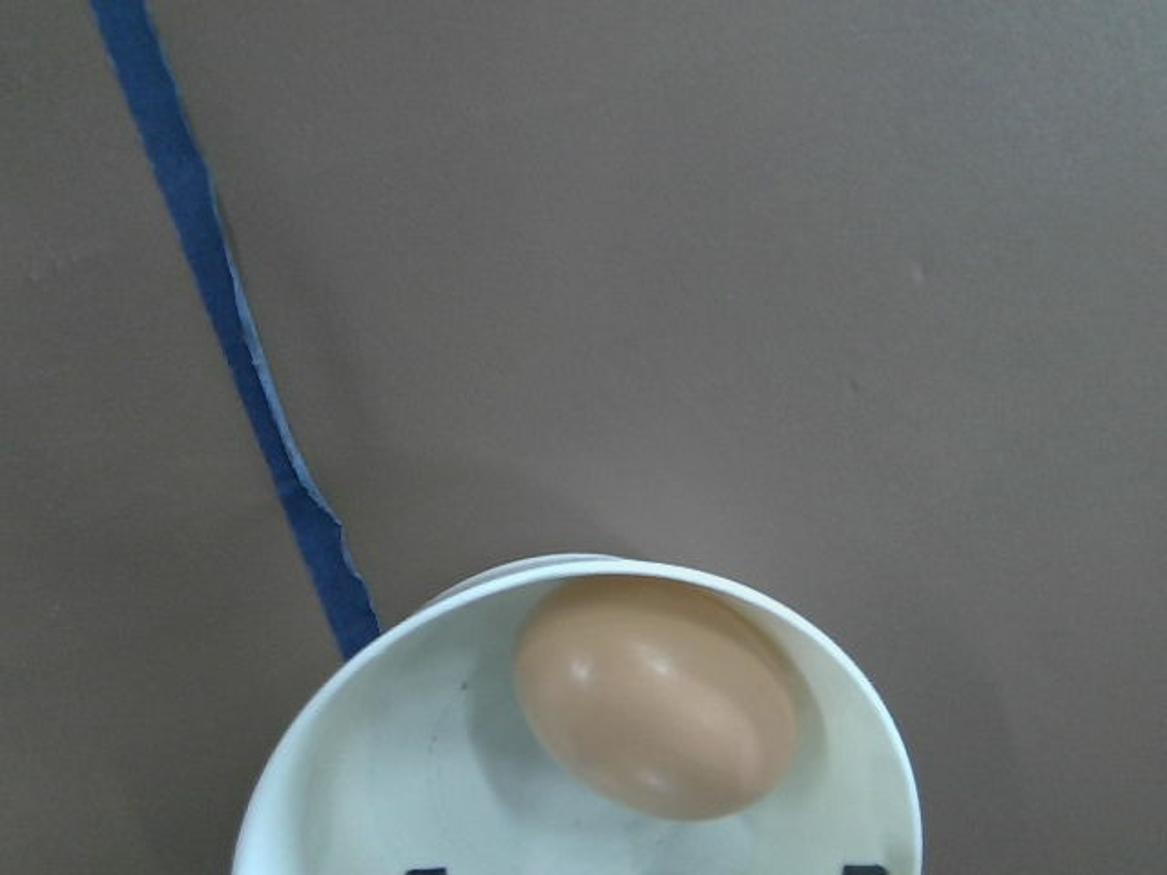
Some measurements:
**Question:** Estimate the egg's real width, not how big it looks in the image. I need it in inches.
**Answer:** That'd be about 2.4 inches.

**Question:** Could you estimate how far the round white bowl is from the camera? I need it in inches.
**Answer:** It's roughly 6.8 inches from the lens.

